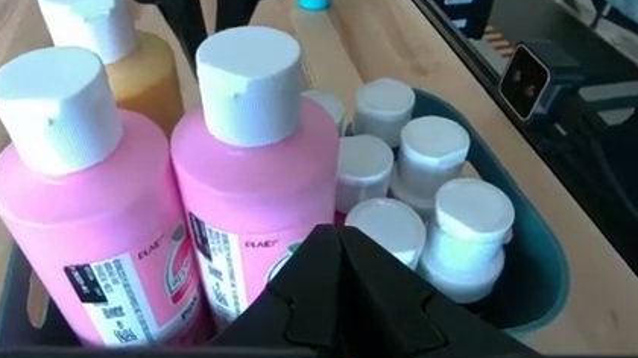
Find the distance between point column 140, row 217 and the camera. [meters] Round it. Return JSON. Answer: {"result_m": 0.12}
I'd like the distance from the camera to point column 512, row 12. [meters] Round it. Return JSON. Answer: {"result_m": 2.57}
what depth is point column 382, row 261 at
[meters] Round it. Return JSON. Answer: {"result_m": 0.09}
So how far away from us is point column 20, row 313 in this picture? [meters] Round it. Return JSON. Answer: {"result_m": 0.18}
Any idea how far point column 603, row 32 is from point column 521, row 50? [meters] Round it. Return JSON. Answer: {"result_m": 2.44}
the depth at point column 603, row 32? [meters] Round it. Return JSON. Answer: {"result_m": 2.40}
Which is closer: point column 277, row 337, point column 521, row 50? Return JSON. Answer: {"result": "point column 277, row 337"}
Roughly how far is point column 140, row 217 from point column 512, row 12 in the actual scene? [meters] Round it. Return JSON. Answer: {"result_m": 2.80}
